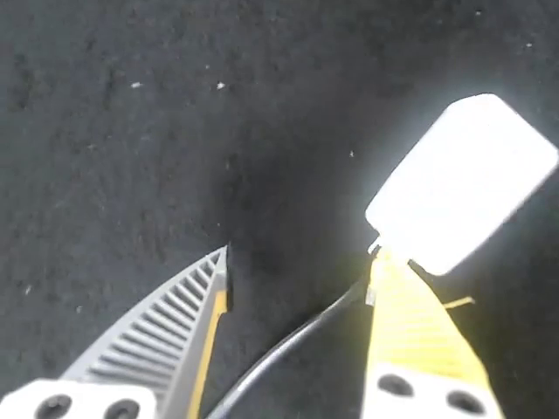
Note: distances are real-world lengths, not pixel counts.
What is the distance between point (125, 209) and point (489, 300), measured point to point?
5.1 inches.

Please verify whether the lens is less than 2.7 inches from point (214, 40).
No.

If I'm looking through this camera, how far away is point (385, 154)?
5.3 inches.

what depth is point (355, 278) at
5.4 inches.

Give me the depth of point (541, 39).
5.2 inches.

